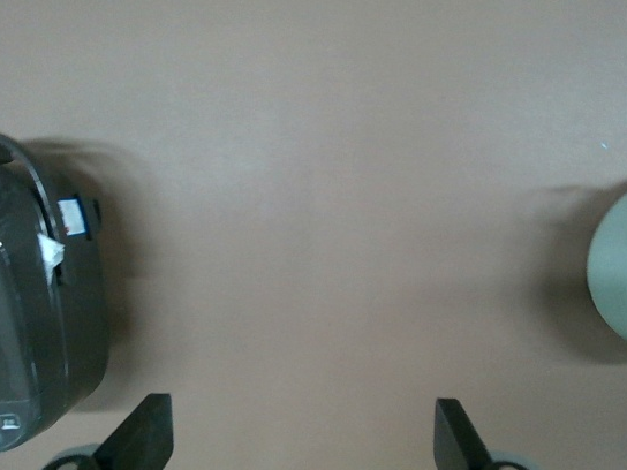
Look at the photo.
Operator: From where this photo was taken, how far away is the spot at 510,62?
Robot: 0.596 m.
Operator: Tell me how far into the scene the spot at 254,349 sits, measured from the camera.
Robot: 0.668 m.
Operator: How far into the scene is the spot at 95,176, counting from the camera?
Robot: 0.665 m.
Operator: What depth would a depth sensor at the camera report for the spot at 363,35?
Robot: 0.611 m.
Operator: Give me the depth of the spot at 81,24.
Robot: 0.645 m.
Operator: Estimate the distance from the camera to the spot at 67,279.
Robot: 0.546 m.
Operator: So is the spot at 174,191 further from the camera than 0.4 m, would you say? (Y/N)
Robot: Y.
